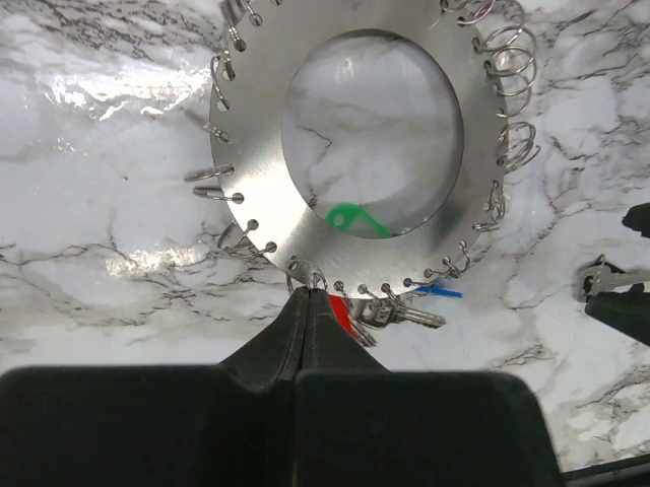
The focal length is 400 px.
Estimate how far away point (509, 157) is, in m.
0.205
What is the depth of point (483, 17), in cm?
18.0
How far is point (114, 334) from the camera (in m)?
0.195
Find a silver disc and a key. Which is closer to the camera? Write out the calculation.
Silver disc: pixel (297, 25), depth: about 16.2 cm
Key: pixel (599, 279), depth: about 23.7 cm
Comparison: 16.2 < 23.7
Closer to the camera: silver disc
